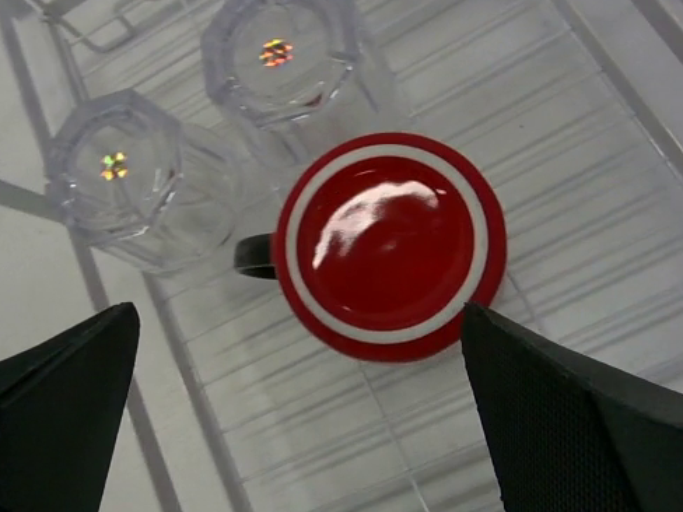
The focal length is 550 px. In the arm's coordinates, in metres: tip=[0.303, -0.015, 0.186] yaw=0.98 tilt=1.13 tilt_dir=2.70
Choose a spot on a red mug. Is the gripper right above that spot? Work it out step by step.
Red mug: pixel (388, 246)
Where the gripper would land: (336, 321)
Error right in the image ≈ 0.018 m
Error up in the image ≈ 0.025 m
Image right, in the arm's axes = (cos(yaw), sin(yaw)) = (cos(0.98), sin(0.98)) = (0.557, 0.830)
Image up, in the arm's axes = (-sin(yaw), cos(yaw)) = (-0.830, 0.557)
Move = error right × image right + error up × image up = 0.018 × (0.557, 0.830) + 0.025 × (-0.830, 0.557) = (-0.011, 0.029) m
Target = tip + move = (0.303, -0.015) + (-0.011, 0.029) = (0.292, 0.014) m
Length of the move = √((-0.011)² + 0.029²) = 0.031 m
Lined up (within 0.02 m)? 0.031 ≥ 0.02, so no
